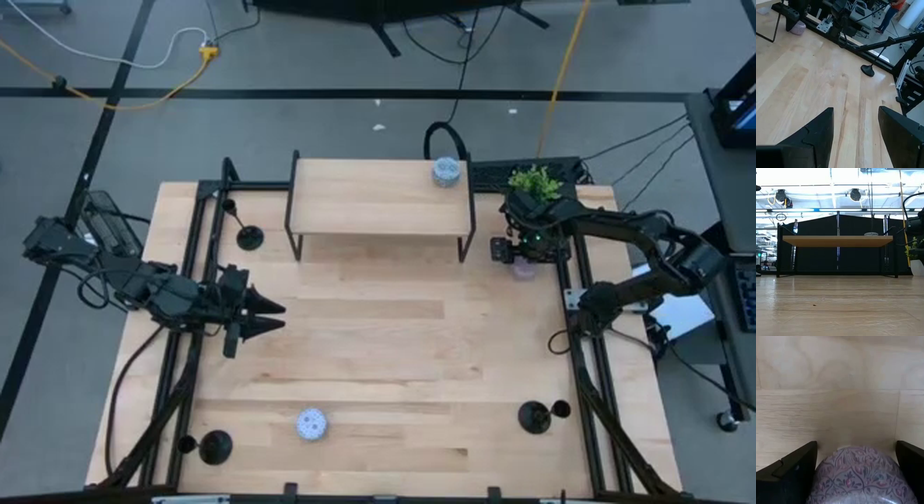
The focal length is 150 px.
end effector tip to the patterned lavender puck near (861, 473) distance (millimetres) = 34
